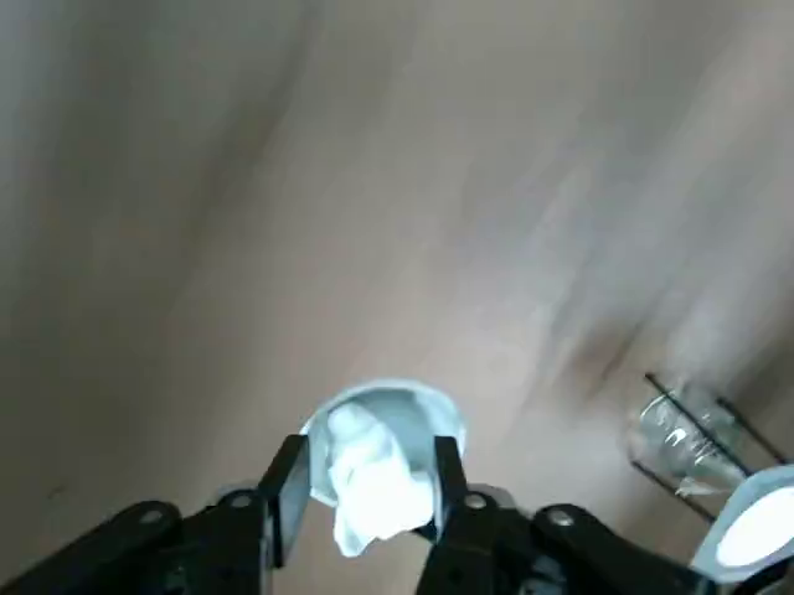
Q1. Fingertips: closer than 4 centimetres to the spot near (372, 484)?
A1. yes

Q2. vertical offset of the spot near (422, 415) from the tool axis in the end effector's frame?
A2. up: 1.3 centimetres

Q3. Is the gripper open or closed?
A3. The gripper is partly open, with its fingers apart.

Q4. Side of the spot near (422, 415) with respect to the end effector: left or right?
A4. right

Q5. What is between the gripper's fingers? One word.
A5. Cup

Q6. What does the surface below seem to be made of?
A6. Wood or wood-look laminate

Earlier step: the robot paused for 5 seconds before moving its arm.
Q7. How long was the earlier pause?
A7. 5 seconds

